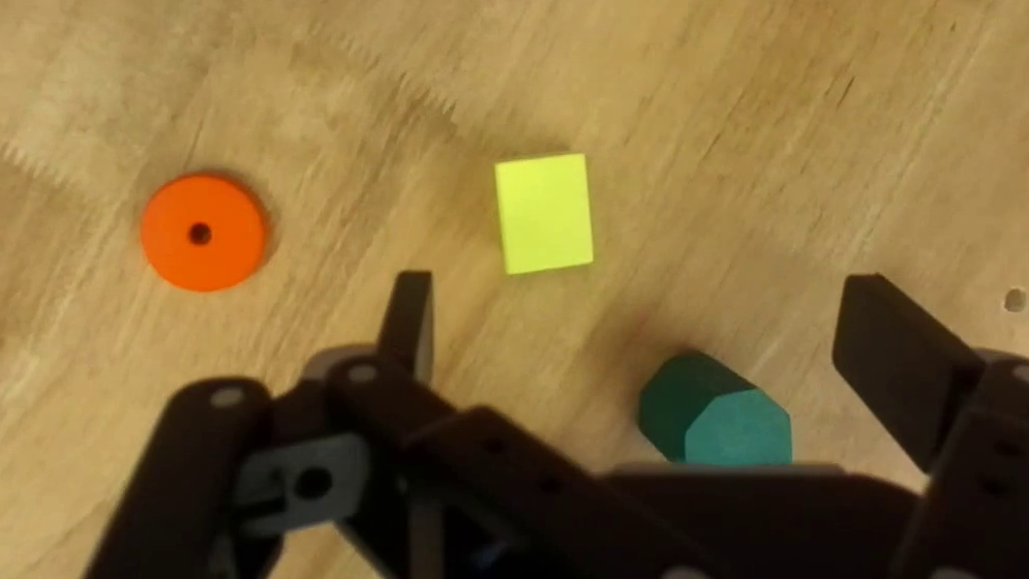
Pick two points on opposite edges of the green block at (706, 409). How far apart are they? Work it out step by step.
Physical size ≈ 4.9 cm
Opposite edges: (638, 409), (783, 409)
Apparent size = 783 − 638 = 145 px
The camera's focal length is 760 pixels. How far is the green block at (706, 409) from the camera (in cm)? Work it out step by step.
Depth = focal length × physical size ÷ apparent size = 760 × 4.9 ÷ 145 = 25.7 cm
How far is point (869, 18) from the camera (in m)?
0.274
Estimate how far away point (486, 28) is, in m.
0.250
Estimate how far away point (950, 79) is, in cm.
28.2
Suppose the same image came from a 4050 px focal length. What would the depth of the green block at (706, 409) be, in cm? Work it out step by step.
Depth = focal length × physical size ÷ apparent size = 4050 × 4.9 ÷ 145 = 136.9 cm
